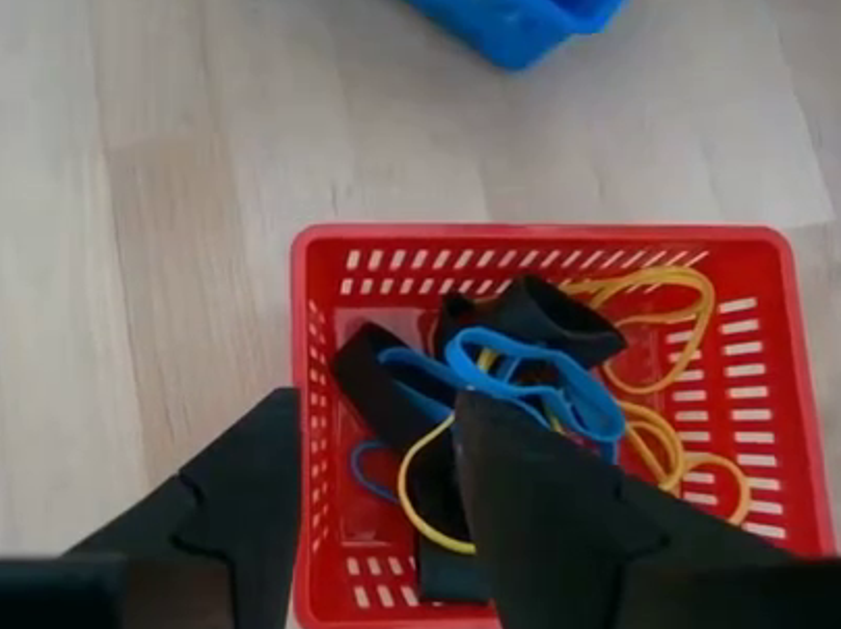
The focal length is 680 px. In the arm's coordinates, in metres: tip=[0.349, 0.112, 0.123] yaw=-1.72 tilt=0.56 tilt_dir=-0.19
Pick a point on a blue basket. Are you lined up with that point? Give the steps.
Blue basket: at (513, 17)
Spot straight below the gripper: (342, 430)
Gap right in the image: about 0.058 m
Gap up in the image: about 0.141 m
Image right, in the arm's axes = (cos(yaw), sin(yaw)) = (cos(-1.72), sin(-1.72)) = (-0.149, -0.989)
Image up, in the arm's axes = (-sin(yaw), cos(yaw)) = (0.989, -0.149)
Move = gap right * image right + gap up * image up = 0.058 * (-0.149, -0.989) + 0.141 * (0.989, -0.149) = (0.131, -0.078) m
Goal = tip + move = (0.349, 0.112) + (0.131, -0.078) = (0.480, 0.034) m
Distance to move = sqrt(0.131^2 + (-0.078)^2) = 0.152 m
Lined up (within 0.02 m)? 0.152 >= 0.02, so no
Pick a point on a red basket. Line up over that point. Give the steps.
Red basket: at (374, 268)
Spot straight below the gripper: (342, 430)
Gap right in the image: about 0.009 m
Gap up in the image: about 0.051 m
Image right, in the arm's axes = (cos(yaw), sin(yaw)) = (cos(-1.72), sin(-1.72)) = (-0.149, -0.989)
Image up, in the arm's axes = (-sin(yaw), cos(yaw)) = (0.989, -0.149)
Move = gap right * image right + gap up * image up = 0.009 * (-0.149, -0.989) + 0.051 * (0.989, -0.149) = (0.049, -0.016) m
Goal = tip + move = (0.349, 0.112) + (0.049, -0.016) = (0.398, 0.096) m
Distance to move = sqrt(0.049^2 + (-0.016)^2) = 0.052 m
Lined up to begin with (within 0.02 m)? 0.052 >= 0.02, so no
